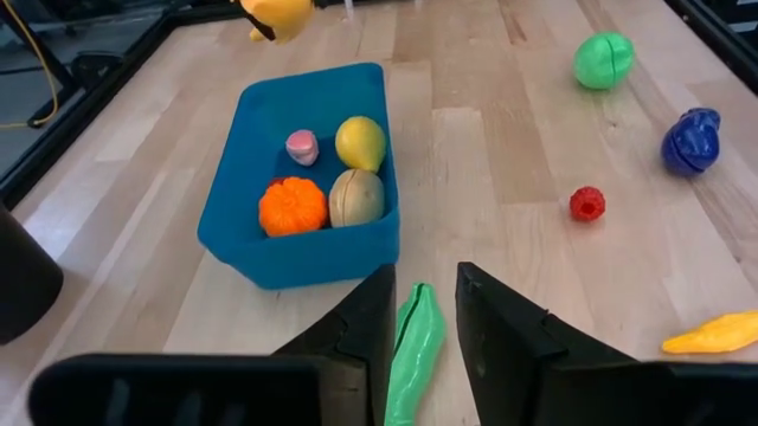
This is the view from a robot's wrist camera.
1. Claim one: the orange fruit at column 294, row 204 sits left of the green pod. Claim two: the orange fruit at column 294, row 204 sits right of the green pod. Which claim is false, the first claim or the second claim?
the second claim
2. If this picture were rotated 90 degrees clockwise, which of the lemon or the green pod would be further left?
the green pod
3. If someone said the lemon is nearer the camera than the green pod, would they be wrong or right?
wrong
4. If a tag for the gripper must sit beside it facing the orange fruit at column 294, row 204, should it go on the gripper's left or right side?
left
